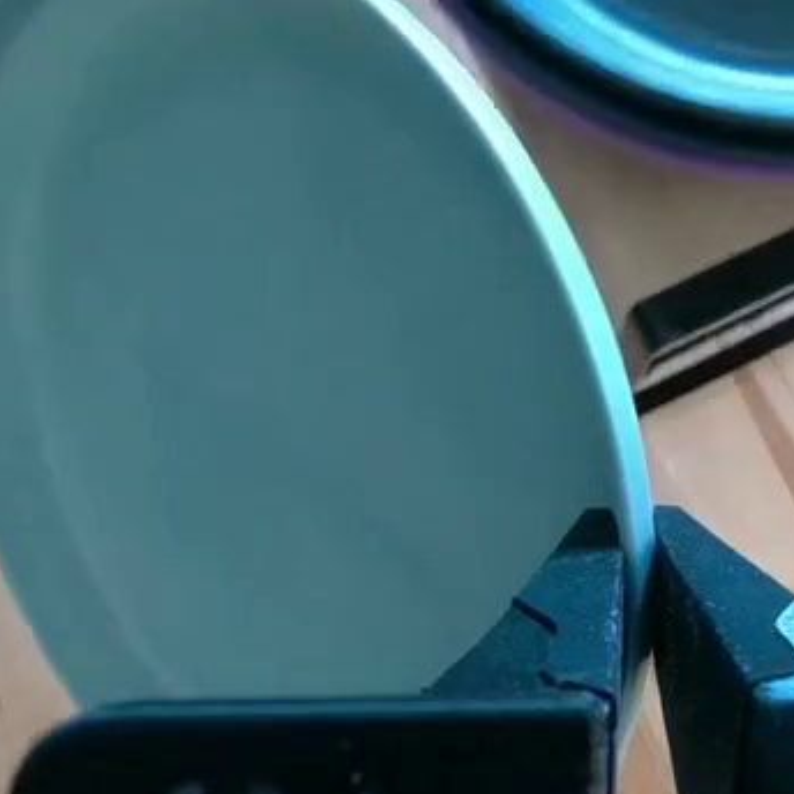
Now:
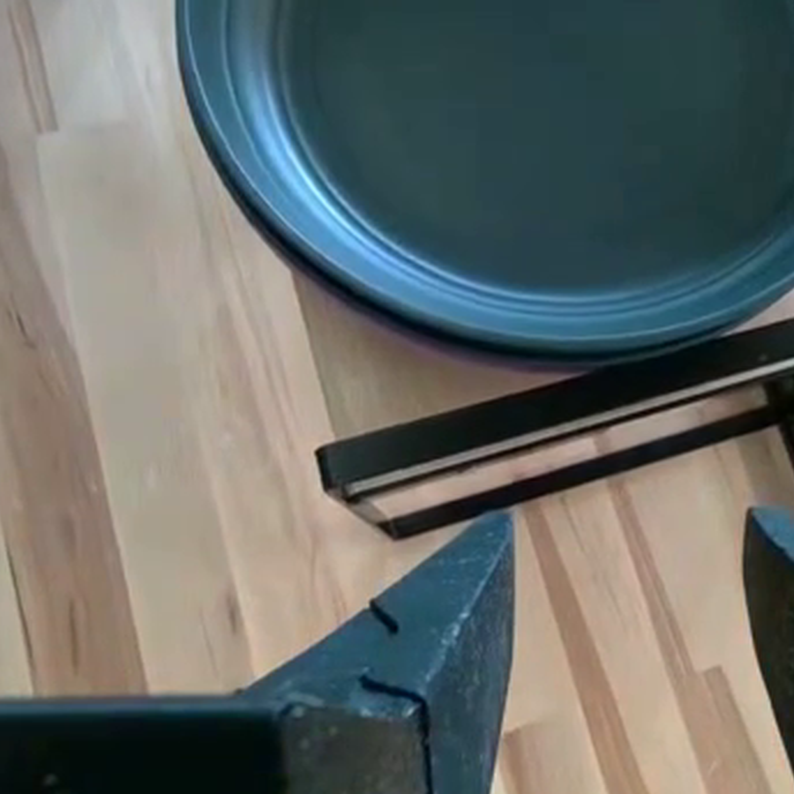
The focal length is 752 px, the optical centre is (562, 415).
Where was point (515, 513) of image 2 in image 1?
[728, 383]
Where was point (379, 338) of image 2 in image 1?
[638, 184]
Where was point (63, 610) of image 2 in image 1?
hidden
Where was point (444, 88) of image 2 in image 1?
out of view
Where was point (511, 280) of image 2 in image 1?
out of view
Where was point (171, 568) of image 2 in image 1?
hidden
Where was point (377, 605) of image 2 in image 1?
on the gripper
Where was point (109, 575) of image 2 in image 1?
hidden
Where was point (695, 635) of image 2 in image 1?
out of view
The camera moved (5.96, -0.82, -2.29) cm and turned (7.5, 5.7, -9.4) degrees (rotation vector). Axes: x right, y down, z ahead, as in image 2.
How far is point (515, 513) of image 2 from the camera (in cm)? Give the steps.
In image 1: (728, 383)
Lens distortion: small
Corrected for the turn = (728, 383) rotated by (-7.5, -5.7, 9.4) degrees = (647, 502)
Shift in x = 647 - 515 = 132 px
Pixels from centre = 647 - 562 = 85 px
Depth = (focal length * move right - pixels from centre * move ahead) / shift = (752 * 5.96 - 85 * (-2.29)) / 132 = (4481.92 - (-194.65)) / 132 = 4676.57 / 132 = 35.4 cm
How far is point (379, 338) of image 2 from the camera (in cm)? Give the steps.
In image 1: (638, 184)
Lens distortion: small
Corrected for the turn = (638, 184) rotated by (-7.5, -5.7, 9.4) degrees = (589, 298)
Shift in x = 589 - 379 = 210 px
Pixels from centre = 589 - 562 = 27 px
Depth = (focal length * move right - pixels from centre * move ahead) / shift = (752 * 5.96 - 27 * (-2.29)) / 210 = (4481.92 - (-61.83)) / 210 = 4543.75 / 210 = 21.6 cm
